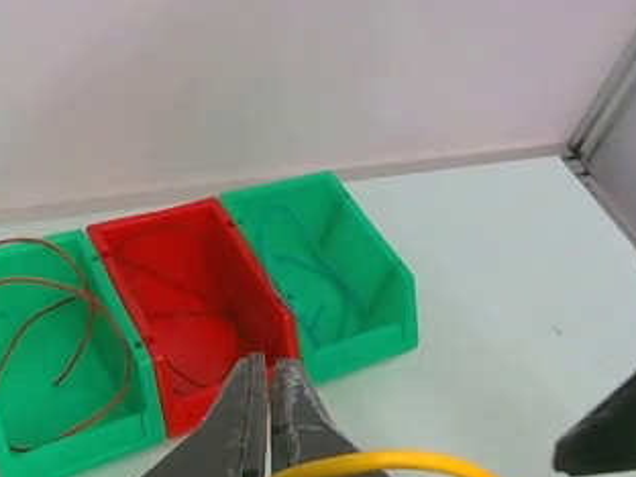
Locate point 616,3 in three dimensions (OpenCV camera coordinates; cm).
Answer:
(32.6, -25.7, 89.8)

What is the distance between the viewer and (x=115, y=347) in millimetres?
608

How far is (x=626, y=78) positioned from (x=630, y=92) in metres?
0.020

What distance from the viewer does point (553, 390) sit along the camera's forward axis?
29.44 inches

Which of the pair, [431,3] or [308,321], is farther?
[431,3]

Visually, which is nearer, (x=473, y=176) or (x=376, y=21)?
(x=376, y=21)

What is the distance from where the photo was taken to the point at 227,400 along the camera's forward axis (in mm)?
119

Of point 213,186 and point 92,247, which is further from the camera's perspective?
point 213,186

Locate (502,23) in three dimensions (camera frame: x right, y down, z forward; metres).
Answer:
(0.191, -0.222, 0.848)

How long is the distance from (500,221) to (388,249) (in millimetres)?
236

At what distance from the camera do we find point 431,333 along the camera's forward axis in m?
0.759

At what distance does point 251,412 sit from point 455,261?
74.1 cm

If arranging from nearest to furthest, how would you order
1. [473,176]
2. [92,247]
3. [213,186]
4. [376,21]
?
[92,247], [376,21], [213,186], [473,176]

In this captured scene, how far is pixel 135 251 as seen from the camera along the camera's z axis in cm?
67.5

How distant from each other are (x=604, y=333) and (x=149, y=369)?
481 millimetres

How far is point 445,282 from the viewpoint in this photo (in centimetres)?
81.1

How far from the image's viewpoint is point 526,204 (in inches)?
36.73

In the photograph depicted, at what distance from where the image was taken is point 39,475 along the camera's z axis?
538mm

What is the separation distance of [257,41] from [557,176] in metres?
0.441

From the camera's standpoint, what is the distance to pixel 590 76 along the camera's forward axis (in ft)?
3.217

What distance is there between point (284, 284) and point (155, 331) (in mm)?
136

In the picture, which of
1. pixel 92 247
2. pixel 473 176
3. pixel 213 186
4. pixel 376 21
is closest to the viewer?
pixel 92 247

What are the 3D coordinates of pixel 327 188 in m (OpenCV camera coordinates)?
(0.008, -0.046, 0.755)
